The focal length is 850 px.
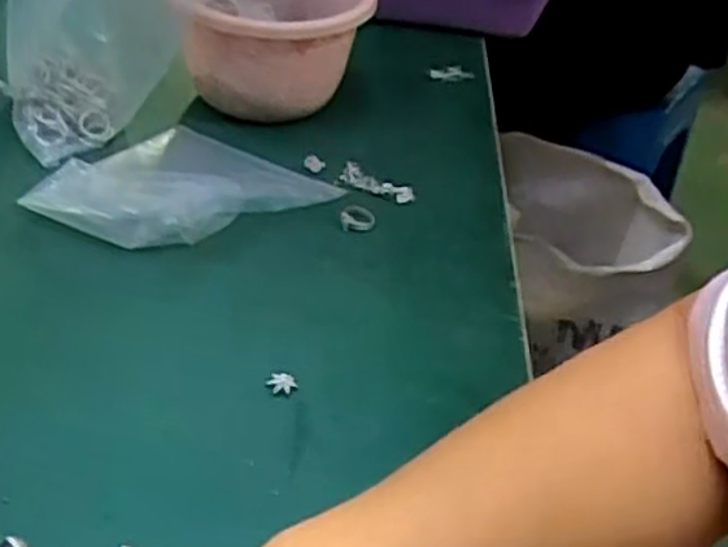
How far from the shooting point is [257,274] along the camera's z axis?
1.602 feet

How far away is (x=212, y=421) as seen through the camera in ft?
1.330

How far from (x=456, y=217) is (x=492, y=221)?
24 mm

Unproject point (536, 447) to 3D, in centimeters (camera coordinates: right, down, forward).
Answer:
(5.9, 6.0, 29.2)

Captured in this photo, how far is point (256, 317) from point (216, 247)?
58 millimetres

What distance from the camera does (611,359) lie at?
12.73 inches

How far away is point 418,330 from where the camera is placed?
474mm

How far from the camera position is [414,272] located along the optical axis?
0.516m

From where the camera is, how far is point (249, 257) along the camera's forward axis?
49.4cm

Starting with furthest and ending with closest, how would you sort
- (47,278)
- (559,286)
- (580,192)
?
(580,192), (559,286), (47,278)

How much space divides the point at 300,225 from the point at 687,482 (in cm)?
29.2

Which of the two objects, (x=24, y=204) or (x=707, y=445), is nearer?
(x=707, y=445)

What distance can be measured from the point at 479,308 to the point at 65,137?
30.5 centimetres

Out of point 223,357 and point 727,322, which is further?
point 223,357

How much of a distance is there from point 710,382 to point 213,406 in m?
0.227

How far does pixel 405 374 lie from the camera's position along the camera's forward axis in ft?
1.464

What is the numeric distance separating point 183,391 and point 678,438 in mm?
231

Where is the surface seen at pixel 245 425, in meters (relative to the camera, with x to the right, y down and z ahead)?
(-0.057, 0.074, 0.406)

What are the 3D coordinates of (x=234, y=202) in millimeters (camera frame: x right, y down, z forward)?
(-77, -42, 501)

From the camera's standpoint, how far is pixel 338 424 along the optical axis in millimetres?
417

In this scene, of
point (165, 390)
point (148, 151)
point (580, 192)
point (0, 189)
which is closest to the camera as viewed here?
point (165, 390)

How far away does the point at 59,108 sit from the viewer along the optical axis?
58.1 cm
